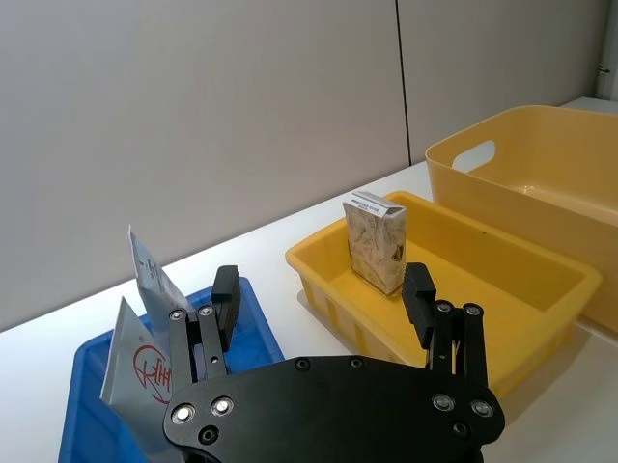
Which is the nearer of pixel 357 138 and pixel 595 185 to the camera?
pixel 595 185

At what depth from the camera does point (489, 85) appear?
669mm

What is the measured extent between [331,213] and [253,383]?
1.680ft

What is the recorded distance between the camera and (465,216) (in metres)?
0.408

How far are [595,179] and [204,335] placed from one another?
525 millimetres

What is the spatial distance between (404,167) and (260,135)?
276 mm

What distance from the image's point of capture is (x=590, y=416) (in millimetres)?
277

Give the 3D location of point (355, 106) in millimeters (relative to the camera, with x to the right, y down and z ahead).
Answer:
(72, -201, 591)

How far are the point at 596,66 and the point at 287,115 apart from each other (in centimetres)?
64.4

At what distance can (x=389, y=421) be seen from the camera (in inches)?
3.81

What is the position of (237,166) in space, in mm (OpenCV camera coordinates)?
(-107, -103, 563)

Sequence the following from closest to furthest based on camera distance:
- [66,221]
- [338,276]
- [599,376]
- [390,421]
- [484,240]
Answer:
[390,421], [599,376], [484,240], [338,276], [66,221]

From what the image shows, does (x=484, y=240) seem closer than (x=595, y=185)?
Yes

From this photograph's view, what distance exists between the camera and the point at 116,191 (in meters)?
0.514

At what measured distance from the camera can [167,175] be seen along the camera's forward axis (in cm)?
53.0

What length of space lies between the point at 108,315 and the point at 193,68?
13.81 inches

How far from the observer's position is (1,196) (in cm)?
46.3

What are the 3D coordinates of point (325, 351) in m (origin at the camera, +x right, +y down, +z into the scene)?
(0.017, 0.116, 0.381)

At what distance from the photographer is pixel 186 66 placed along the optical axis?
1.557 feet

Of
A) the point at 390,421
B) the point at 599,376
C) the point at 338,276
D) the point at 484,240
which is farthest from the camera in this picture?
the point at 338,276

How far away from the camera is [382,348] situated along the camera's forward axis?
31.2 cm

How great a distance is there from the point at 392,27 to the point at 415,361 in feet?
1.598
